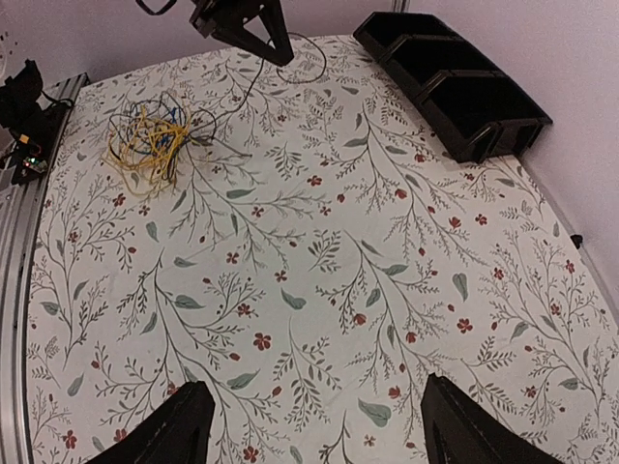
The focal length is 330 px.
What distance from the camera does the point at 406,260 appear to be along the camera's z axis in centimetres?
33.9

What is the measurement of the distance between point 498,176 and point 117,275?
1.658 ft

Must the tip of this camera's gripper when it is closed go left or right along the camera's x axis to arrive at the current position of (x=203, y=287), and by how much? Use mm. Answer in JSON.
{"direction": "left", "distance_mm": 108}

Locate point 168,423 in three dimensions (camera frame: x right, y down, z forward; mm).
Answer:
(-36, 49, 69)

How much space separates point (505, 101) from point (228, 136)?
1.444 feet

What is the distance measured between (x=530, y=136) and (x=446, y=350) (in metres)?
0.331

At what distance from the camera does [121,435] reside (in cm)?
22.8

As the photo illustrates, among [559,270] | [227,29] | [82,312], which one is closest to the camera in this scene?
[227,29]

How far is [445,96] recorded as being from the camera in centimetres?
44.1

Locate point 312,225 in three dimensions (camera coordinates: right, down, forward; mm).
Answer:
(2, -4, 358)

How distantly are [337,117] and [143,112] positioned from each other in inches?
12.19

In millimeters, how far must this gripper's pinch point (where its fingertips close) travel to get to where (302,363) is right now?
198

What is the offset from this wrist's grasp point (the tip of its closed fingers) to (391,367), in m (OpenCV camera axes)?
(0.072, 0.074, 0.186)

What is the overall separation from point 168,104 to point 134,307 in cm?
33.8

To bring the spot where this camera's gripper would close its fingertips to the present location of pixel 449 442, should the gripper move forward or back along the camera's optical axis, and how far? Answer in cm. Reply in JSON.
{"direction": "back", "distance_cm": 1.8}

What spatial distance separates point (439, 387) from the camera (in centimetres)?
8.6

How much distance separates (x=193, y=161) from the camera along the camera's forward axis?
1.332 feet

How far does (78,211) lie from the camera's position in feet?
1.178

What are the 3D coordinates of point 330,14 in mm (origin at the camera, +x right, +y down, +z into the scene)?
(44, -482, 629)

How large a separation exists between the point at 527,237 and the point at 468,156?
0.137 meters

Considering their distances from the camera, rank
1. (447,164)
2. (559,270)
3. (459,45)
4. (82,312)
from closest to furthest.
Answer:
(82,312) → (559,270) → (447,164) → (459,45)

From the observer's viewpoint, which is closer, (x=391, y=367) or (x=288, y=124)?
(x=391, y=367)

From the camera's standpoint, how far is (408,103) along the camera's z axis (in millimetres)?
492

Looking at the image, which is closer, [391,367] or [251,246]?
[391,367]

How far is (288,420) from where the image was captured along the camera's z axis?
25.1cm

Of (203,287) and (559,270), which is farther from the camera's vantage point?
(559,270)

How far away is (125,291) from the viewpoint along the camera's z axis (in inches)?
12.08
